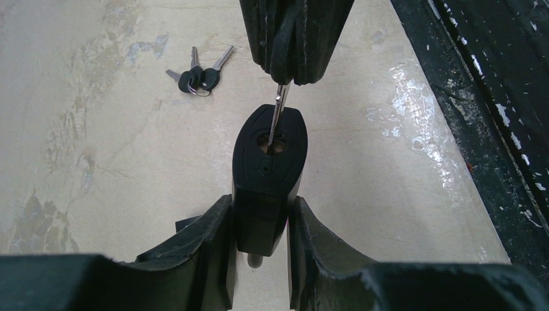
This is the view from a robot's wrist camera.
Depth of point <435, 184> minus depth of point <292, 35> (mm)? -> 140
point <59, 17> further from lens than point <53, 230>
Reply YES or NO. -> YES
Where along the depth axis is point <215, 221>, counting from the camera (mm)? -> 102
Depth-wise, which is further back, point <214, 93> or point <27, 159>? -> point <27, 159>
From point <435, 184>, how far is point <53, 230> (mm)? -> 381
Not the pixel distance, the real one: how far is point <214, 93> from point <59, 17> (mm)? -> 294
What's the spatial distance between point <292, 35> and point <215, 221> (mm)? -> 68
